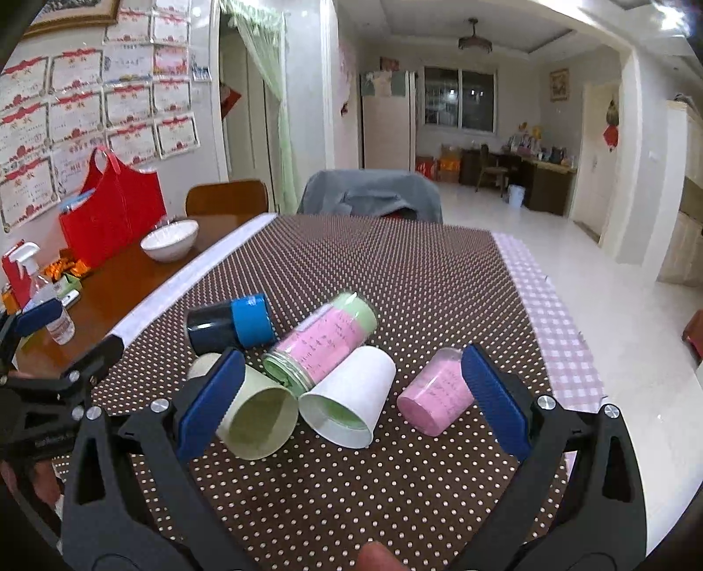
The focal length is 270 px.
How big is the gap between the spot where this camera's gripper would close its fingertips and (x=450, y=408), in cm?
14.0

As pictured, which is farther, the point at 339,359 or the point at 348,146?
the point at 348,146

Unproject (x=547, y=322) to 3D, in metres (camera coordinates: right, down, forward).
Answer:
(0.307, 0.080, 0.342)

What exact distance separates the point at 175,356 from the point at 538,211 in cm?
410.3

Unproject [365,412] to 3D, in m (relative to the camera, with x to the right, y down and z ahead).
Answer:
(0.011, 0.113, 0.197)

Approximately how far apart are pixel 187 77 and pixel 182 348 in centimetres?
141.4

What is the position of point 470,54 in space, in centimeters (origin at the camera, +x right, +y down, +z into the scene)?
(205.0, -376.7, 323.1)

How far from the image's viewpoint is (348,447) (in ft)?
0.718

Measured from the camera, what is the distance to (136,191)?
0.691 meters

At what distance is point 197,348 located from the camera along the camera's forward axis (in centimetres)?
28.5

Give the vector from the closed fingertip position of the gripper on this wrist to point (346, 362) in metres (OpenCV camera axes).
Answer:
(-0.007, 0.051, 0.123)

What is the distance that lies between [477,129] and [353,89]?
8.376ft

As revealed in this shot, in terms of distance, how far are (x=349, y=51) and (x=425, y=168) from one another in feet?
7.924

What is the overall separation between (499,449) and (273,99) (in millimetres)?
2521

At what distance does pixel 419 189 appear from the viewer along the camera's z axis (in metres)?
0.883

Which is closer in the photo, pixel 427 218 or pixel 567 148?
pixel 427 218

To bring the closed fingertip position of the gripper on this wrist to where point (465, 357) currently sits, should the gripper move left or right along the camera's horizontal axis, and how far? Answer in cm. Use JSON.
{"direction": "right", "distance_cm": 4.7}

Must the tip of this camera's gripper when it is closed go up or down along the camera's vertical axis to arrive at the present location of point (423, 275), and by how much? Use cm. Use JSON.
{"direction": "up", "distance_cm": 3.0}

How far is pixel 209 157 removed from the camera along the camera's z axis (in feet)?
4.230

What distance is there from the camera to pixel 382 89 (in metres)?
3.059

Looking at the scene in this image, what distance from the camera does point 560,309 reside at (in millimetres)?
363

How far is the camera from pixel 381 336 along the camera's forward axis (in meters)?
0.350

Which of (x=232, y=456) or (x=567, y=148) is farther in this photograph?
(x=567, y=148)

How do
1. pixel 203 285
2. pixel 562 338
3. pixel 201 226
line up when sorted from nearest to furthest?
pixel 562 338 → pixel 203 285 → pixel 201 226

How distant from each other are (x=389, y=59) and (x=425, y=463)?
4281mm

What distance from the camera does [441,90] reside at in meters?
3.785

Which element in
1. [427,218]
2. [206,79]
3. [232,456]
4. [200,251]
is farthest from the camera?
[206,79]
